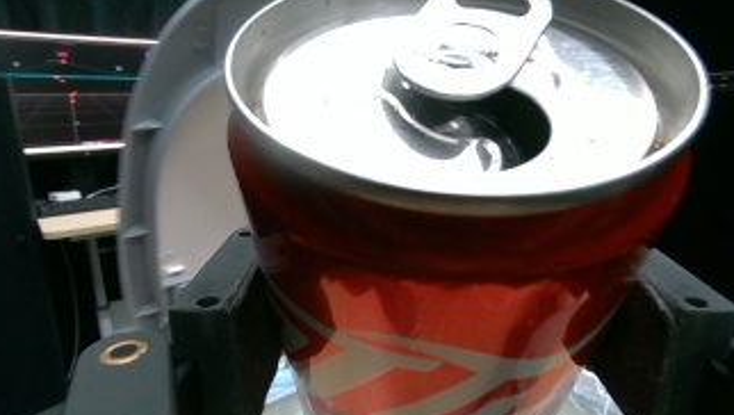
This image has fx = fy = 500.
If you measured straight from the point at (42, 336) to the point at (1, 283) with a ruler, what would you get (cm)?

~16.9 cm.

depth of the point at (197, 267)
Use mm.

~235 mm.

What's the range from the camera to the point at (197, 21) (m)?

~0.185 m.

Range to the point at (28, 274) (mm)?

~1273 mm.

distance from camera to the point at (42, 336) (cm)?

~131.6 cm.

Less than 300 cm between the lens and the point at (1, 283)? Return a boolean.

True

